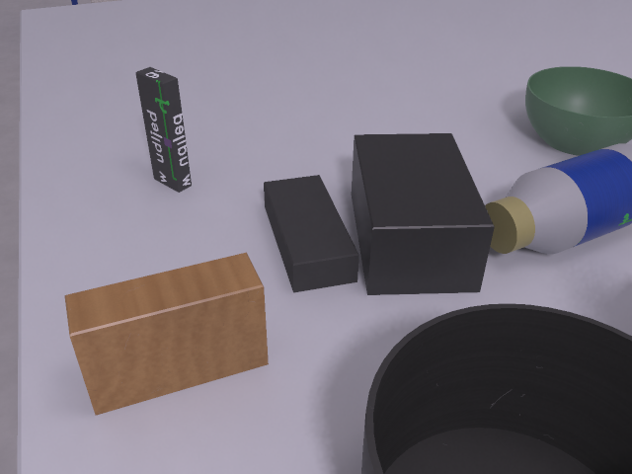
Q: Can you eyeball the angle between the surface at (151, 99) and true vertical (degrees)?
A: 0 degrees
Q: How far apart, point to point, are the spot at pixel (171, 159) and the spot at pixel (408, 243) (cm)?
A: 17.4 cm
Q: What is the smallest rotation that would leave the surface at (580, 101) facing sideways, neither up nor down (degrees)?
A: 30 degrees
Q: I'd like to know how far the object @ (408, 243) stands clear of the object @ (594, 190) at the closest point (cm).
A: 0.6 cm
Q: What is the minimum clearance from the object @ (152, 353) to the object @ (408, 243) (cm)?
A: 6.6 cm
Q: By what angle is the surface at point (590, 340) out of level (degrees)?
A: 90 degrees
